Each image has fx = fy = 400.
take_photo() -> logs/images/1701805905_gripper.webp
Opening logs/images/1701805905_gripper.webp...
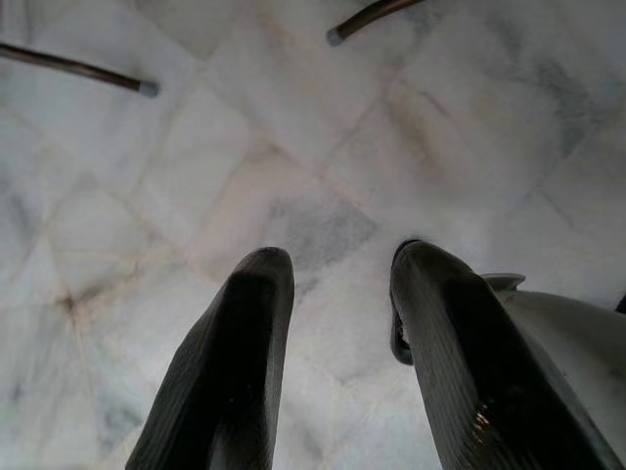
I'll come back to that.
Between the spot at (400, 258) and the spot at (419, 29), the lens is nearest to the spot at (400, 258).
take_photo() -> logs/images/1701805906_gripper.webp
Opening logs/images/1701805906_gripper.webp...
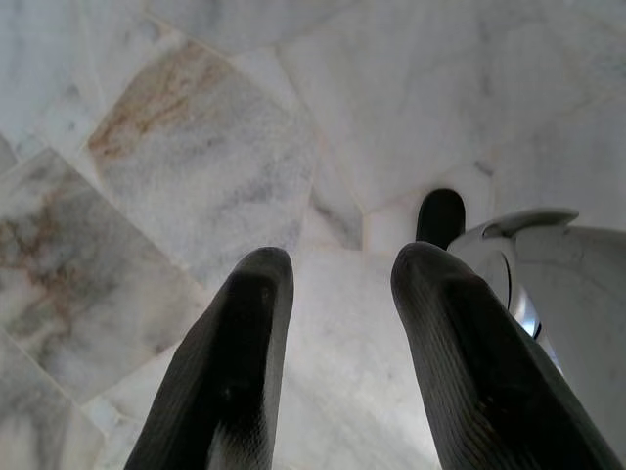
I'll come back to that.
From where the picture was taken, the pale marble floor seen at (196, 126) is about 684 mm away.
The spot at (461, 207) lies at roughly 636 mm from the camera.
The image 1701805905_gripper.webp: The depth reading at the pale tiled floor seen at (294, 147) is 696 mm.
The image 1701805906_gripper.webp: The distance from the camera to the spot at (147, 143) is 695 mm.
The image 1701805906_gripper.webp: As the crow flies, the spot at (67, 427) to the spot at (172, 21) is 759 mm.
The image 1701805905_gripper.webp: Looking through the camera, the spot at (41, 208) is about 810 mm away.
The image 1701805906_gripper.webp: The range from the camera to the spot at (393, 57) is 645 mm.
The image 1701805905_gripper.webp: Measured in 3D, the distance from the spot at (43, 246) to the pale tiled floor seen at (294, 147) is 554 mm.
